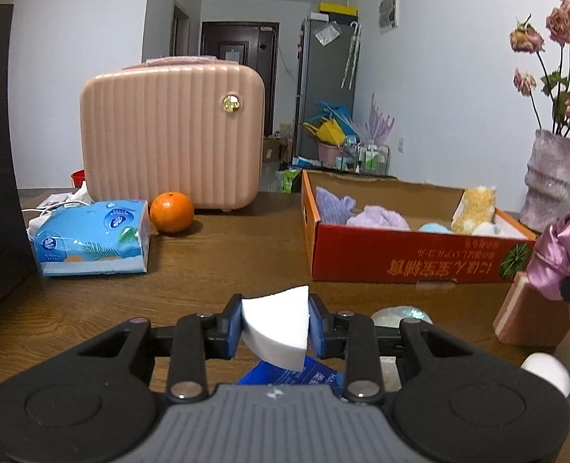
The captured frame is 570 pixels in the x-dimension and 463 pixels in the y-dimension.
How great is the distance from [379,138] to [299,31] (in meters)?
3.009

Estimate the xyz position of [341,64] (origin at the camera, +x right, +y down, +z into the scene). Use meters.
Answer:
(0.576, -1.669, 2.687)

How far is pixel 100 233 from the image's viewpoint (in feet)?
0.955

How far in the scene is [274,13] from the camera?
12.493 ft

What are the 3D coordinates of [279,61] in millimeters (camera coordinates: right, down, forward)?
(-74, -2641, 4190)

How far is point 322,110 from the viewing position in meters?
2.762

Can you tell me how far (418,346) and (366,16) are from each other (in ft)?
10.256

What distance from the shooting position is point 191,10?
3.258 metres

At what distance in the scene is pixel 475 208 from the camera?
41.0 cm

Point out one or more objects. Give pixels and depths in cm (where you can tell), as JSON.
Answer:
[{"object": "tissue pack", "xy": [91, 240], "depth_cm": 28.2}, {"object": "pink suitcase", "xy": [173, 138], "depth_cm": 42.3}, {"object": "cloth", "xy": [566, 256]}, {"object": "white cylinder", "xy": [548, 371]}, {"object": "white wedge-shaped sponge", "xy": [278, 327], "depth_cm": 12.3}, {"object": "open red cardboard box", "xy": [412, 260], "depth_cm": 32.4}]

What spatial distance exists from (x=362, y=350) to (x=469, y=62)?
1504mm

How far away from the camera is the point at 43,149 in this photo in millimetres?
2303

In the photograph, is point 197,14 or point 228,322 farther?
point 197,14

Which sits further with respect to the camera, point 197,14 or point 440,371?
point 197,14

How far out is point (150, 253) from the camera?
0.362m

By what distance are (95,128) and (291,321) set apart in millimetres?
455

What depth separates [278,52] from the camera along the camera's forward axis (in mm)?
4129
